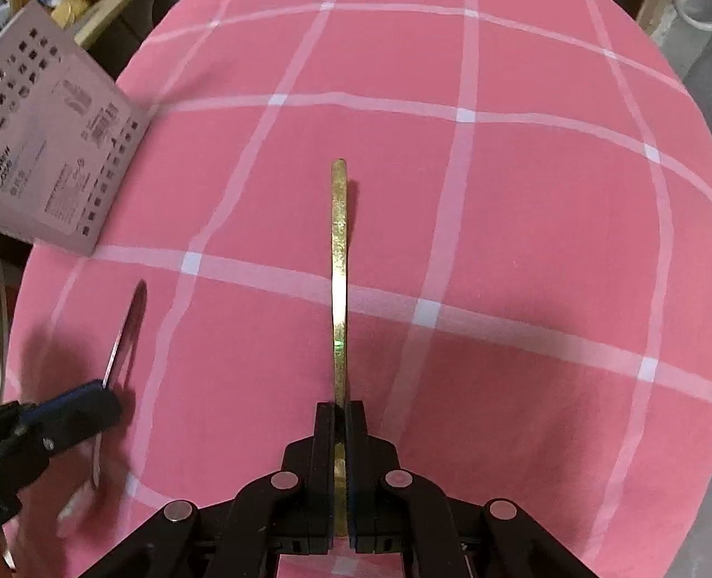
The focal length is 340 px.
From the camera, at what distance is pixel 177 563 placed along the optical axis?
0.039 meters

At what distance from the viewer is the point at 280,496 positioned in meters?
0.064

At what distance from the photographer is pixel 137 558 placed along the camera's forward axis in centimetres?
3.9

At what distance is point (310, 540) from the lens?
5.8cm

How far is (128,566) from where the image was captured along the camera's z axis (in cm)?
3.6

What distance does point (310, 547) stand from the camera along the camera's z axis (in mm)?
58

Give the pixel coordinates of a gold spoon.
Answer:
(340,263)
